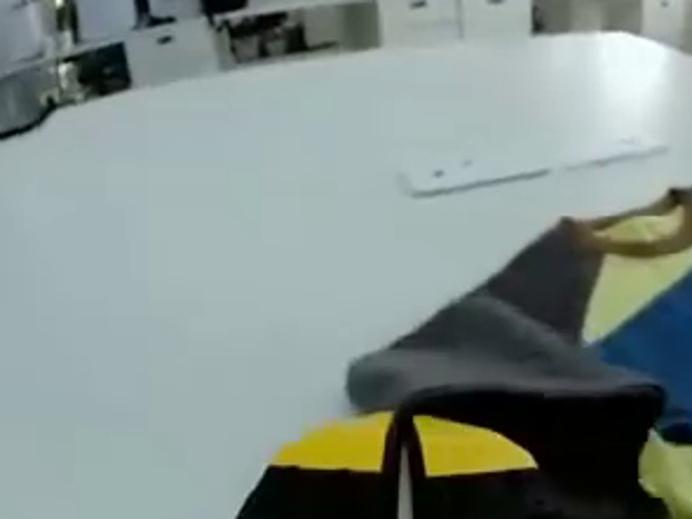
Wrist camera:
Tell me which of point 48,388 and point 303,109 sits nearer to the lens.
point 48,388
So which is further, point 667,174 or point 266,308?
point 667,174
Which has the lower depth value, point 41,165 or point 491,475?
point 491,475
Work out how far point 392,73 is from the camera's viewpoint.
roughly 75.6 cm
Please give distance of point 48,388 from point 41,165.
roughly 46.7 cm
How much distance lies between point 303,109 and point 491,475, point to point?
roughly 61.8 cm
